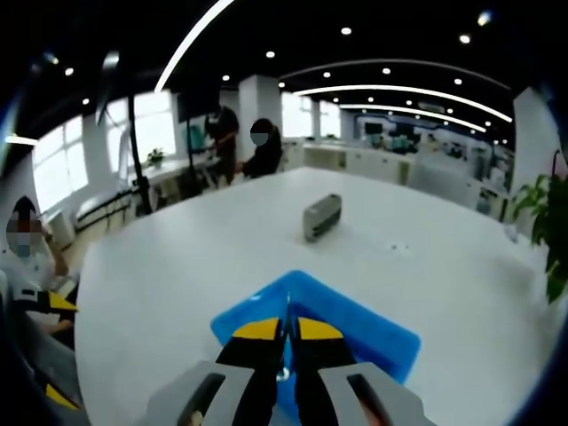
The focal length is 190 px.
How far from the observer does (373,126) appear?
436.7cm

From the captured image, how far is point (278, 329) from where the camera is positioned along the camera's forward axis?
86 millimetres

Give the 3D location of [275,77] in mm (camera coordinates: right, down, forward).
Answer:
(-249, -3295, 3192)

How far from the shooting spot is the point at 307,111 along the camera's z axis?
4993 millimetres

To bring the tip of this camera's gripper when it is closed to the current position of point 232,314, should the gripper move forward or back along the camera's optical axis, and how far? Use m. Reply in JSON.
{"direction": "forward", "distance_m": 0.040}

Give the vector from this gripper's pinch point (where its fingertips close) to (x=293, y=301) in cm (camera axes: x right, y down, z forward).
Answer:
(0.4, 3.6, 10.3)

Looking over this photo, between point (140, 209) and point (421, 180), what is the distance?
2602mm

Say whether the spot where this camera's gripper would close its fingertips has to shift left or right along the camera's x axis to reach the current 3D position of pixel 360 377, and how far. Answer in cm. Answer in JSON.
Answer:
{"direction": "right", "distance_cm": 2.3}

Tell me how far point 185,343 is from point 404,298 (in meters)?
0.303

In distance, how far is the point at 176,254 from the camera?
340mm

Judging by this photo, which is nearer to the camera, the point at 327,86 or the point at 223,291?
the point at 223,291

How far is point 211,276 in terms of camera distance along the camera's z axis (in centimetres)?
28.6

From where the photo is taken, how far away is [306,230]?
0.362 meters

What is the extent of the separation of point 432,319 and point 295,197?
52.1 cm

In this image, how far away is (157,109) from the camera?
8.636ft

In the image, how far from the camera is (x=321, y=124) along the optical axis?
5230 mm

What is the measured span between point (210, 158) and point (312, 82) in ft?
12.733

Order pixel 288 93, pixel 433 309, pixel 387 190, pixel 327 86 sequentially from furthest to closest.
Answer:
pixel 288 93 → pixel 327 86 → pixel 387 190 → pixel 433 309

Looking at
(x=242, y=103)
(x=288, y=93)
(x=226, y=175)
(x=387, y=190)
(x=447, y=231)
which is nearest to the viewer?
(x=447, y=231)

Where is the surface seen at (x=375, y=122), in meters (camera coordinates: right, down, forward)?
(2.705, -3.161, 4.583)

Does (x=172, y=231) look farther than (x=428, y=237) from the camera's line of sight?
Yes

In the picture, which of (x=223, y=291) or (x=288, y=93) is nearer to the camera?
(x=223, y=291)

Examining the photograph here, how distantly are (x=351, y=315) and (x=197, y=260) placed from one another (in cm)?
28.3

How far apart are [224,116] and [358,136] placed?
4.730m

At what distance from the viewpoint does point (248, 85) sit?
309.7 cm

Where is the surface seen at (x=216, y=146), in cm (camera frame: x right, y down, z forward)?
(-86.1, -97.7, 205.1)

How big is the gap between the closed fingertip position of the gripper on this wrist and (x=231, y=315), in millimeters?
75
